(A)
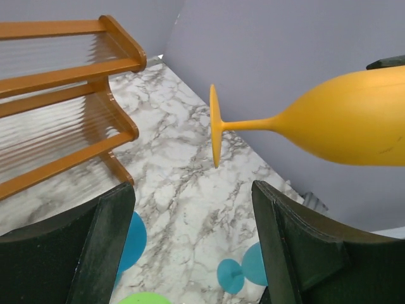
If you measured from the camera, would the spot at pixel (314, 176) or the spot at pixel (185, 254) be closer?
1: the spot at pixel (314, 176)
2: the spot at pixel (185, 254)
2
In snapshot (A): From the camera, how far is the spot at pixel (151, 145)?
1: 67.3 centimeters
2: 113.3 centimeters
1
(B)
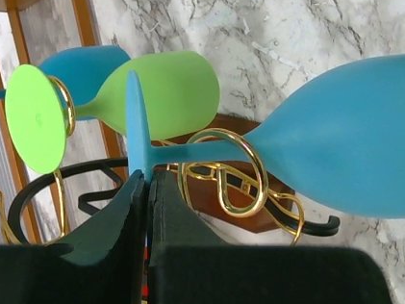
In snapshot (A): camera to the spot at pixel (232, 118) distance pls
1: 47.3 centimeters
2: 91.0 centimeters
2
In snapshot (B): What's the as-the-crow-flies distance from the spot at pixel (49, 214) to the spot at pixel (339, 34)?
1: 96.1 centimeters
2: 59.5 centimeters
2
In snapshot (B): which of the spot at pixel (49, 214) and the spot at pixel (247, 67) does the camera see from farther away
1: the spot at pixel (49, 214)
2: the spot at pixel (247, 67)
1
